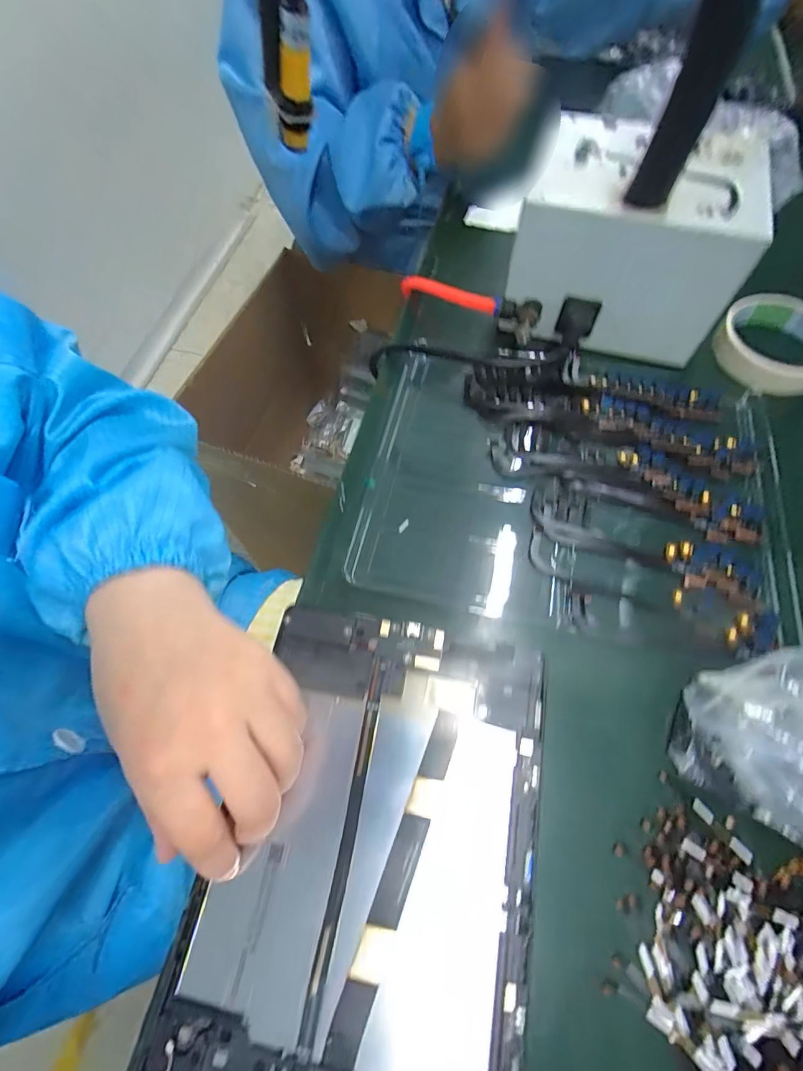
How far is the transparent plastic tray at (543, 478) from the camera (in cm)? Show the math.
Edges: (347, 555), (790, 638)
Real size ≈ 32.1 cm
Apparent size = √((790 - 347)² + (638 - 555)²) = 451 px
Focal length ≈ 440 px
Distance = focal length × real size / apparent size = 440 × 32.1 / 451 = 31.3 cm
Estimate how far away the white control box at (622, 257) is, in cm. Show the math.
Edges: (513, 243), (771, 243)
Real size ≈ 20.5 cm
Apparent size = 771 - 513 = 258 px
Distance = focal length × real size / apparent size = 440 × 20.5 / 258 = 35.0 cm
